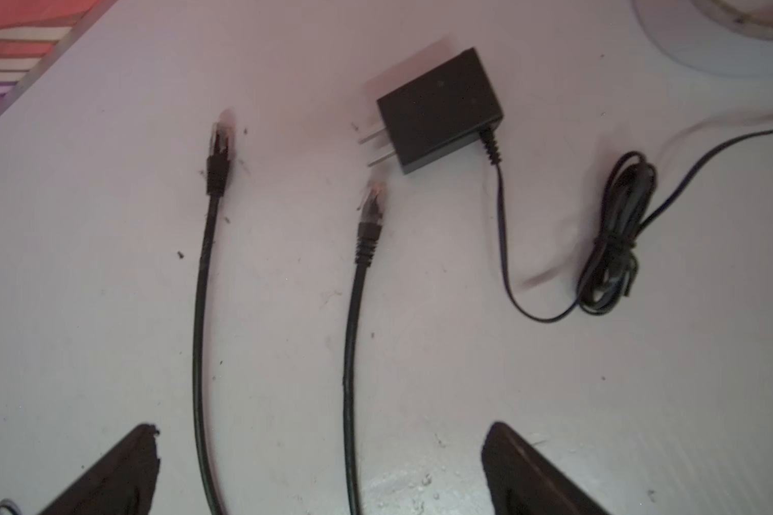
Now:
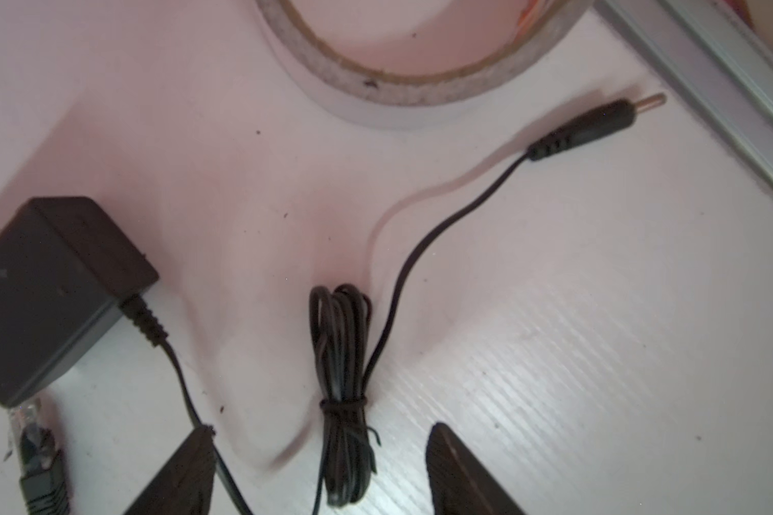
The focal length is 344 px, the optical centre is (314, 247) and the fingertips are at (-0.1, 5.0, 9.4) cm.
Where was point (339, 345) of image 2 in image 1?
[639, 192]
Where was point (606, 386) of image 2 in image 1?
out of view
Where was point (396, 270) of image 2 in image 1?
[692, 162]
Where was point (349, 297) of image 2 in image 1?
[651, 169]
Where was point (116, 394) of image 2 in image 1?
[428, 201]
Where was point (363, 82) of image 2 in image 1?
[734, 19]
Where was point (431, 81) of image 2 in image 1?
out of view
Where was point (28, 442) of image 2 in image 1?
[377, 203]
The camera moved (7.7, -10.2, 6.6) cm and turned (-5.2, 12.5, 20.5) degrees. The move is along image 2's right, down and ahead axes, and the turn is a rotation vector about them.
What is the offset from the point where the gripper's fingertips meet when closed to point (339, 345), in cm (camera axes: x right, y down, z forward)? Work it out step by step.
Same point in image 1: (639, 192)
Lens distortion: small
Corrected for the turn = (639, 192) rotated by (5.2, -12.5, -20.5) degrees = (490, 85)
Disparity in y = 85 - 345 = -260 px
Pixels from centre = 85 - 247 = -162 px
Depth = (focal length * move down - pixels from centre * move ahead) / disparity = (344 * (-10.2) - (-162) * 6.6) / (-260) = (-3508.8 - (-1069.2)) / (-260) = -2439.6 / (-260) = 9.4 cm
Right of the camera: about 0.7 cm
Down from the camera: about 2.5 cm
From the fingertips = (right, down, depth) - fingertips = (0.7, 2.5, 9.4) - (-0.1, 5.0, 9.4) = (0.8, -2.5, 0.0) cm
If I closed now, would that point be between the fingertips? no
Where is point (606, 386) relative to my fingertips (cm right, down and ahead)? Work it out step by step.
Same point in image 1: out of view, so can't triangulate
Estimated depth: about 10.8 cm
Right of the camera: about 9.2 cm
Down from the camera: about 4.1 cm
From the fingertips = (right, down, depth) - fingertips = (9.2, 4.1, 10.8) - (-0.1, 5.0, 9.4) = (9.3, -0.9, 1.4) cm
If I closed now, would that point be between the fingertips? no
